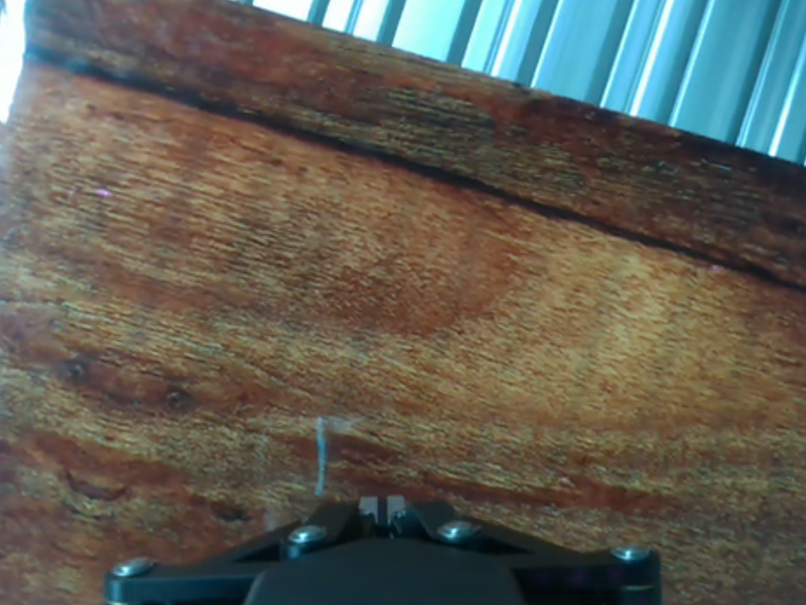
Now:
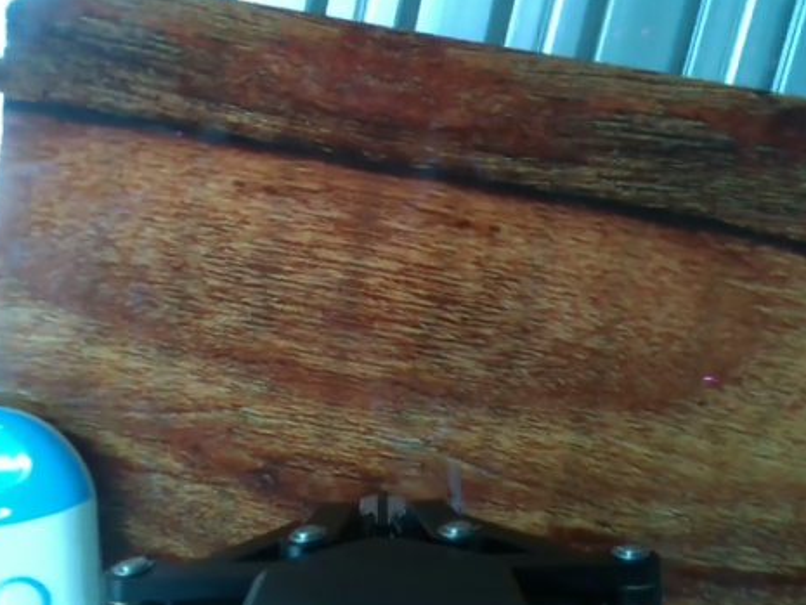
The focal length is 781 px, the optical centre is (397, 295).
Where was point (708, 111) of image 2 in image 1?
[475, 95]
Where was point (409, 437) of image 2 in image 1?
[212, 342]
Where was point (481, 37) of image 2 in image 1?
[304, 17]
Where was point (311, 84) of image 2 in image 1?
[163, 34]
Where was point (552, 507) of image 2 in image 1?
[329, 414]
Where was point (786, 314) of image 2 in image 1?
[530, 263]
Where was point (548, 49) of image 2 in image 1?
[356, 33]
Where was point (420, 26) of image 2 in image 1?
[256, 2]
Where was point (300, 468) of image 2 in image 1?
[110, 363]
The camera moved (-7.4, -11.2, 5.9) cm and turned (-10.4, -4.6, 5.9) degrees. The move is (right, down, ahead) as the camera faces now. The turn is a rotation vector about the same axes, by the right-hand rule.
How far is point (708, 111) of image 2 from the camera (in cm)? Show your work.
Same point in image 1: (475, 95)
Lens distortion: small
Without the rotation = (475, 95) rotated by (10.4, 4.6, -5.9) degrees = (516, -79)
Disparity in x = 516 − 708 = -192 px
Pixels from centre = 516 − 397 = 119 px
Depth = (focal length × move right − pixels from centre × move ahead) ÷ disparity = (781 × (-7.4) − 119 × 5.9) ÷ (-192) = (-5779.4 − 702.1) ÷ (-192) = -6481.5 ÷ (-192) = 33.8 cm
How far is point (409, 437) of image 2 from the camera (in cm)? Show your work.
Same point in image 1: (212, 342)
Lens distortion: small
Without the rotation = (212, 342) rotated by (10.4, 4.6, -5.9) degrees = (275, 216)
Disparity in y = 216 − 437 = -221 px
Pixels from centre = 216 − 295 = -79 px
Depth = (focal length × move down − pixels from centre × move ahead) ÷ disparity = (781 × (-11.2) − (-79) × 5.9) ÷ (-221) = (-8747.2 − (-466.1)) ÷ (-221) = -8281.1 ÷ (-221) = 37.5 cm
